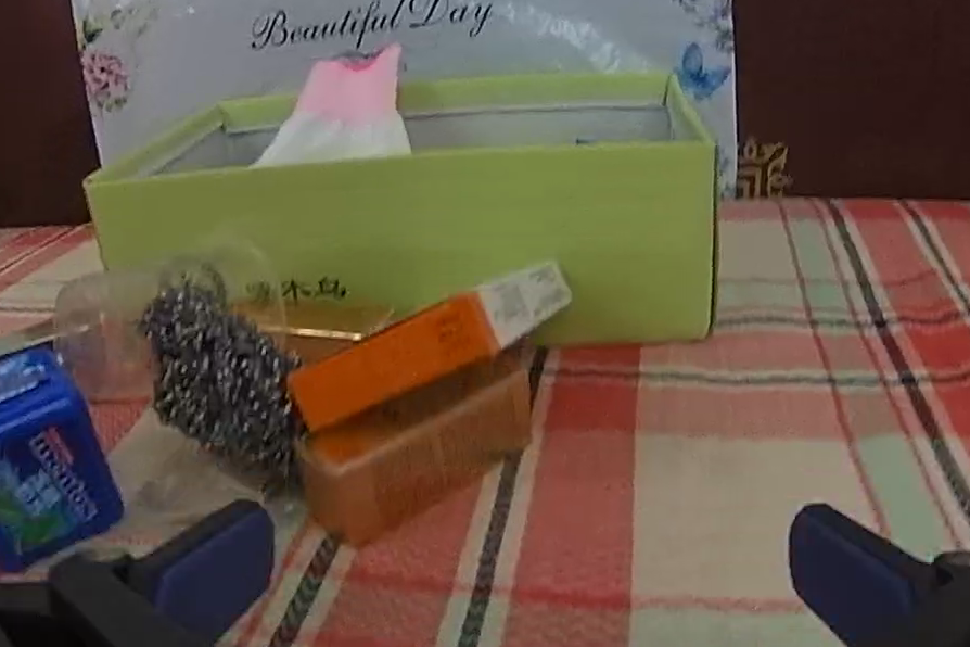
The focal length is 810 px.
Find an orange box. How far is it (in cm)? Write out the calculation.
Position in the image: (462, 329)
Endpoints: (418, 313), (444, 375)
Apparent size = sqrt((444 - 418)^2 + (375 - 313)^2) = 67 px
Actual size: about 1.8 cm
Distance from the camera = focal length * actual size / apparent size = 810 * 1.8 / 67 = 21.8 cm
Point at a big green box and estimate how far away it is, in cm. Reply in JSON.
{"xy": [589, 173], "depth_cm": 30.2}
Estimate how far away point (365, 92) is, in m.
0.42
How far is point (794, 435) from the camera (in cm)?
27.2
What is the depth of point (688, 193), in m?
0.30
